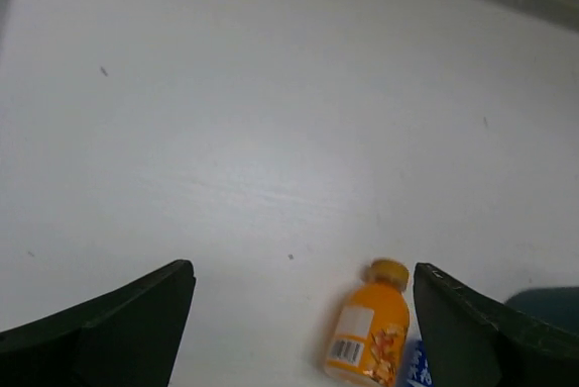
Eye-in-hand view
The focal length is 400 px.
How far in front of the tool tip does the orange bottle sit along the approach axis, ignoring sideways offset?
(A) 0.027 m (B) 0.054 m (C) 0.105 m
(B) 0.054 m
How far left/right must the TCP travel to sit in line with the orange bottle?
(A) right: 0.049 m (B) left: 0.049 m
(A) right: 0.049 m
